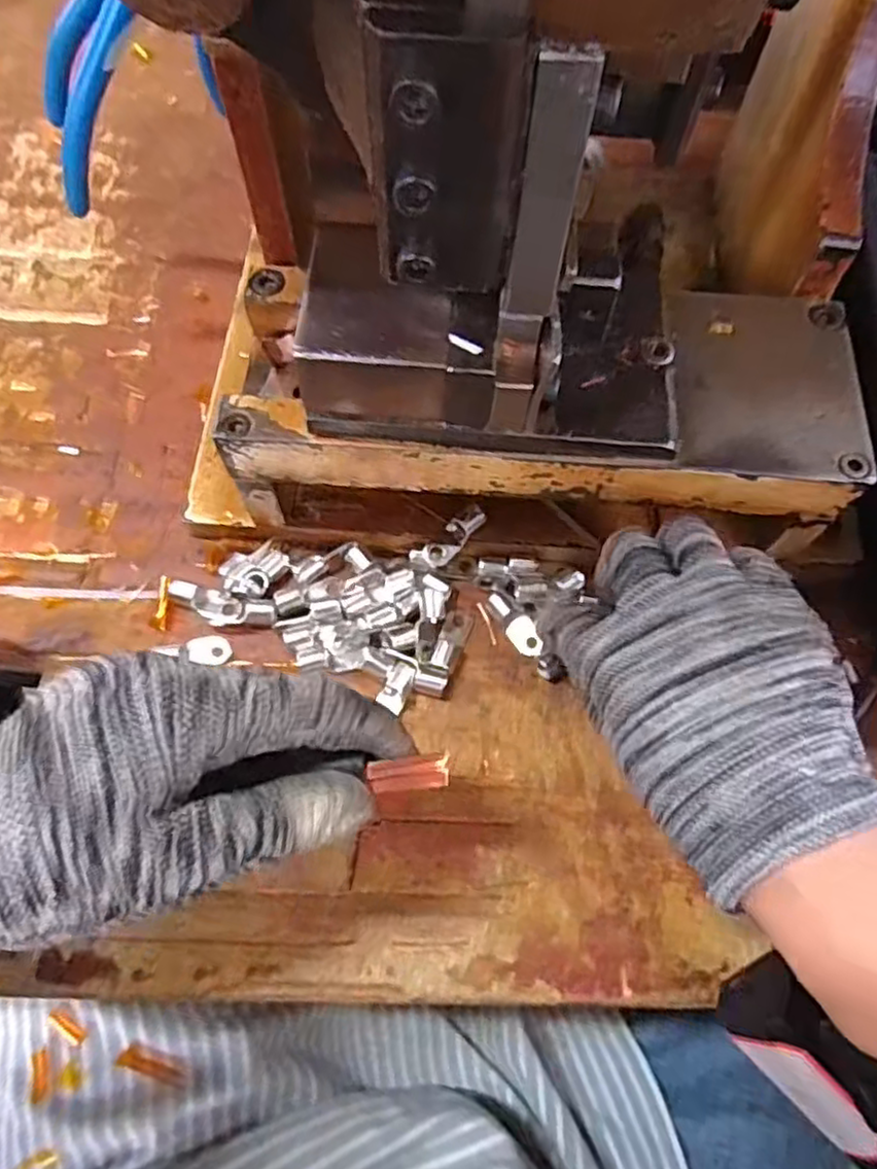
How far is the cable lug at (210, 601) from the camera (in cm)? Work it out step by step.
Edge pixels: (166, 582), (243, 623)
Physical span ≈ 3.9 cm
Apparent span = √((243 − 166)² + (623 − 582)²) = 87 px
Focal length ≈ 720 px
Distance = focal length × physical span ÷ apparent span = 720 × 3.9 ÷ 87 = 32.3 cm
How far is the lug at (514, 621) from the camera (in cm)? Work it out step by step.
Edge pixels: (493, 591), (539, 658)
Physical span ≈ 3.6 cm
Apparent span = √((539 − 493)² + (658 − 591)²) = 81 px
Distance = focal length × physical span ÷ apparent span = 720 × 3.6 ÷ 81 = 32.0 cm
